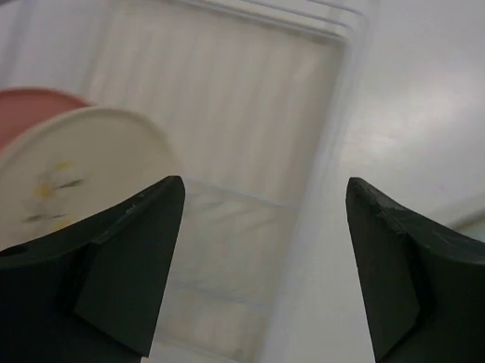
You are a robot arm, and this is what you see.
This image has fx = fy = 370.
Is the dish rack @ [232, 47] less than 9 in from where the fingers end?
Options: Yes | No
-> No
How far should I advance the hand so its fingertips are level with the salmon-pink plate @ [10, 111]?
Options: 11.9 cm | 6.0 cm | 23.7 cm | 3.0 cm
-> 11.9 cm
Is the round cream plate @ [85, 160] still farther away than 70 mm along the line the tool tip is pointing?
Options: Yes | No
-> Yes
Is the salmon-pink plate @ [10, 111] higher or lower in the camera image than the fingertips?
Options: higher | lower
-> higher
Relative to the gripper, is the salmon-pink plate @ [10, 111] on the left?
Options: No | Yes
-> Yes
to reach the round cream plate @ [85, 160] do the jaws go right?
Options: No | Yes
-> No
